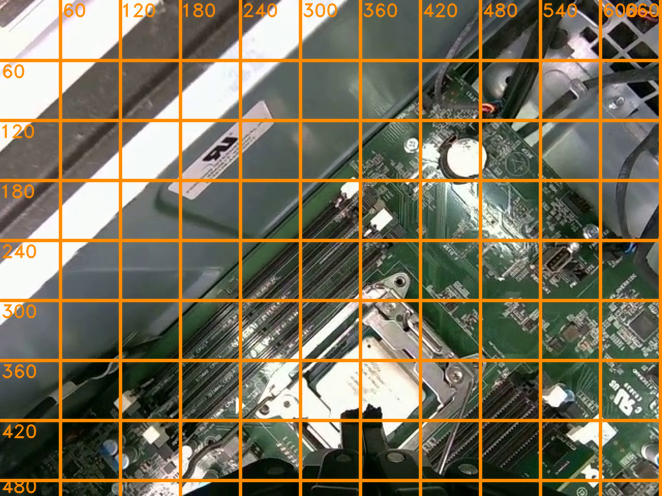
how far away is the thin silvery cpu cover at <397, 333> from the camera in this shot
About 199 millimeters from the camera.
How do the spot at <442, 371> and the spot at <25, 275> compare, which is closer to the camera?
The spot at <25, 275> is closer to the camera.
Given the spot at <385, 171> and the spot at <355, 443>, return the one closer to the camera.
That would be the spot at <355, 443>.
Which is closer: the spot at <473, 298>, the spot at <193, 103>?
The spot at <193, 103> is in front.
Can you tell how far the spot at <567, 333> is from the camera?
It's 202 millimeters away.
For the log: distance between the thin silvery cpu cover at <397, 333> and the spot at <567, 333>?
They're about 85 millimeters apart.
